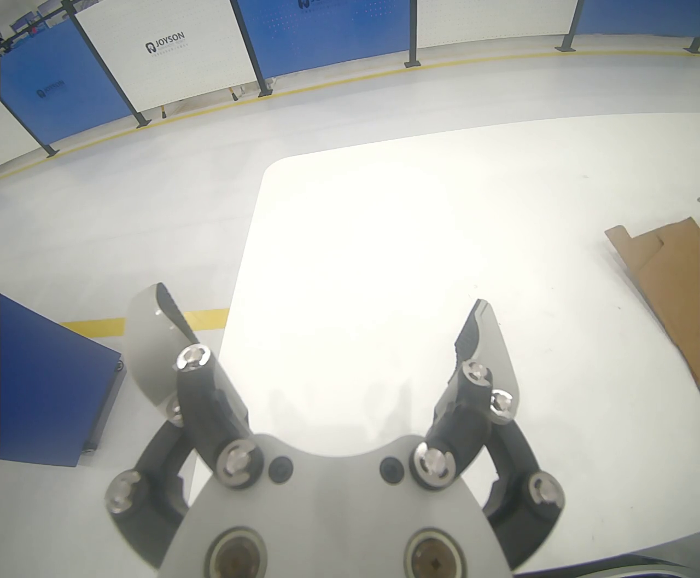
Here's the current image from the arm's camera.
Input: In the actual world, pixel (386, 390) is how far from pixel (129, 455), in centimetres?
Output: about 125.4 cm
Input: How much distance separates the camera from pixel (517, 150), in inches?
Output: about 16.9 in
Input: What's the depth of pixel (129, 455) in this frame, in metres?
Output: about 0.966 m
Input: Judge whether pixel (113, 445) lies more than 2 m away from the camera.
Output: no
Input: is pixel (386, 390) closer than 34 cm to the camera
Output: yes
